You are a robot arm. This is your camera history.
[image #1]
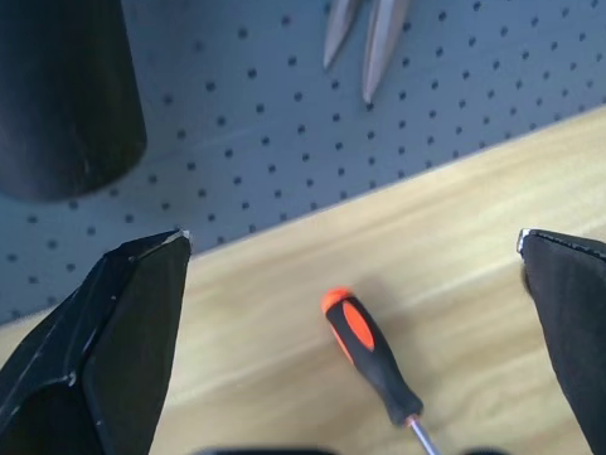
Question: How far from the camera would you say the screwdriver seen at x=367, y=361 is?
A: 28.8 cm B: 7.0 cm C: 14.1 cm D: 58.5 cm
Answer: A

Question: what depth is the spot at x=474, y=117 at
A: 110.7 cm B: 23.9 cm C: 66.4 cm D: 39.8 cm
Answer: D

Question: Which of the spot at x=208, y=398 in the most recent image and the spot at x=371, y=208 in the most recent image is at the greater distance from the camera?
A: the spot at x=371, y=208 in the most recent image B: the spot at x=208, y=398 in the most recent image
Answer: A

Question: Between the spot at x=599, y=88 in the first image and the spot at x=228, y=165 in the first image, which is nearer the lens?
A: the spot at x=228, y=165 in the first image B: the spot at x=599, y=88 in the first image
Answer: A

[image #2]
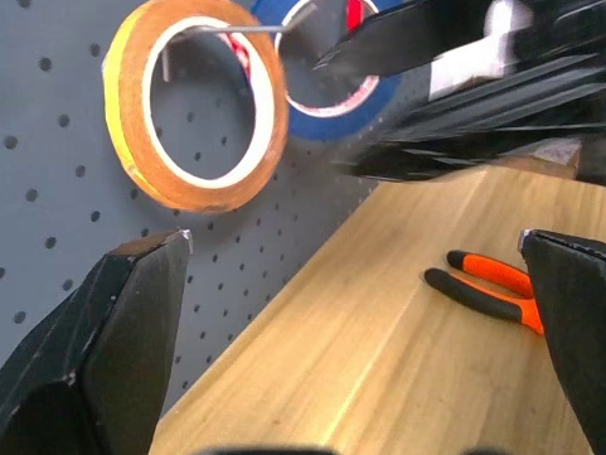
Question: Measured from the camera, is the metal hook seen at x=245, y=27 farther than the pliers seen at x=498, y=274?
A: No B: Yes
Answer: A

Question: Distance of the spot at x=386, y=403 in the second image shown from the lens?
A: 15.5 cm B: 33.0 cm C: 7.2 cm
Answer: B

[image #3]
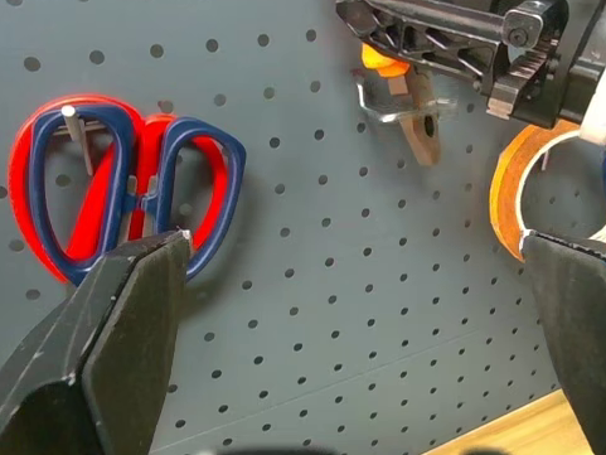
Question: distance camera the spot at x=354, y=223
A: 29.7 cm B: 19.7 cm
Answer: A

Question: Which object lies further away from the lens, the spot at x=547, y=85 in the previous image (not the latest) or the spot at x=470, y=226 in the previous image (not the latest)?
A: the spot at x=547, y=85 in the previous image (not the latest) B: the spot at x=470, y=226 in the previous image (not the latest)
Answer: B

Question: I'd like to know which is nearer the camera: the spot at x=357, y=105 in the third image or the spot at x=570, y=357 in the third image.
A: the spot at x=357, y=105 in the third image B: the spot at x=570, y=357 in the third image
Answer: B

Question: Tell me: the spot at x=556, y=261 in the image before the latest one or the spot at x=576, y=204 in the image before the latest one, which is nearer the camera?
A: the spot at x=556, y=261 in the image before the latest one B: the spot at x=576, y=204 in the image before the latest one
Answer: A

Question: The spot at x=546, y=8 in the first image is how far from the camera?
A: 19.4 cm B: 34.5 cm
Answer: B

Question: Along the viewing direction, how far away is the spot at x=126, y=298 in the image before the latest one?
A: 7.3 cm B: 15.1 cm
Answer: A

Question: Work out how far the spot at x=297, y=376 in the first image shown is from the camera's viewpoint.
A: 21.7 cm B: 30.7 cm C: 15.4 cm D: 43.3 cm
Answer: B

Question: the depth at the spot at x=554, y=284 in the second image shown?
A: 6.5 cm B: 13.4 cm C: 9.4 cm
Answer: C

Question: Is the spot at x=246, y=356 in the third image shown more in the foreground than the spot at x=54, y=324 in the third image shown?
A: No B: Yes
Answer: A

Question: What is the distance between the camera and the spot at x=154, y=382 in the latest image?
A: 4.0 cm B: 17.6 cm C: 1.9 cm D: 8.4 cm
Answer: D

